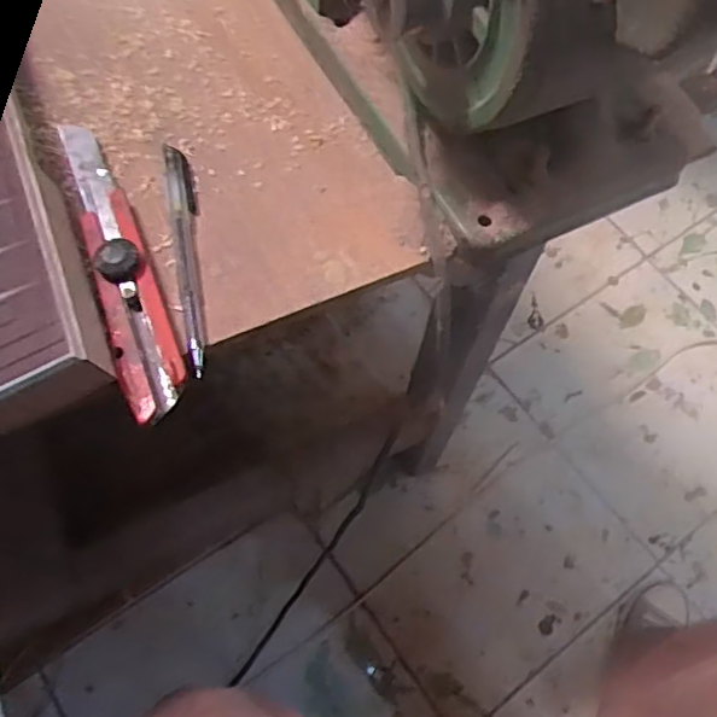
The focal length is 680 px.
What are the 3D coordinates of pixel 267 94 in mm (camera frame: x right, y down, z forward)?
(-57, -164, 419)

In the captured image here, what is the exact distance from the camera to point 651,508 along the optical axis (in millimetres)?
1067

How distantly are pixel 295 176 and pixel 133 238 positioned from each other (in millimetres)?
98

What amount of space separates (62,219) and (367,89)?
189 millimetres

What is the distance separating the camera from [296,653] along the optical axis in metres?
0.940

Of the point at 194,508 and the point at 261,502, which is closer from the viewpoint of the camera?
the point at 194,508

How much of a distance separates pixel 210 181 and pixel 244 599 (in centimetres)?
68.7

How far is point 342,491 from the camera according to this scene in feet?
3.377

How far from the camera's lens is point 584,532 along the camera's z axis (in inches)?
40.98

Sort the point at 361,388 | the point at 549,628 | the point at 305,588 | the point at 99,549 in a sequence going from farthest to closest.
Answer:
the point at 361,388 → the point at 549,628 → the point at 305,588 → the point at 99,549

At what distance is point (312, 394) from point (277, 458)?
8.91 inches

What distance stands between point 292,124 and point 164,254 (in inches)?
4.59

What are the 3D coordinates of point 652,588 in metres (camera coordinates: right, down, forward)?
(0.434, 0.340, 0.998)

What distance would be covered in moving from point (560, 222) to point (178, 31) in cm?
27.4

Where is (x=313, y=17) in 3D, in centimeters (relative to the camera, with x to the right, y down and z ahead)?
(-2.8, -21.4, 42.4)

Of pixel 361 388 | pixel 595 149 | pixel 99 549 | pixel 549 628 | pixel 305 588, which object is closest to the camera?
pixel 595 149

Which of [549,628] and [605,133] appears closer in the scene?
[605,133]

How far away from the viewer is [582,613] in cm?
98.6

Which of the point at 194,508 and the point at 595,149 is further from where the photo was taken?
the point at 194,508

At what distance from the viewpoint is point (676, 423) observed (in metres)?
1.145

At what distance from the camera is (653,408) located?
1148 millimetres

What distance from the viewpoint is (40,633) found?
834 mm

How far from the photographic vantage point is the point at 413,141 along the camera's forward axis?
379 millimetres
